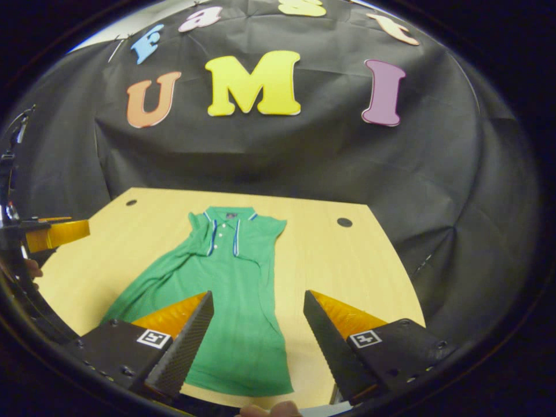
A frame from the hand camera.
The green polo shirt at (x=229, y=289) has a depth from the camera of thirty-three centimetres.
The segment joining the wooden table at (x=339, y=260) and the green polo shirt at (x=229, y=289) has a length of twenty-seven centimetres.
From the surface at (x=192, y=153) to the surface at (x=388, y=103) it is seventy-nine centimetres.
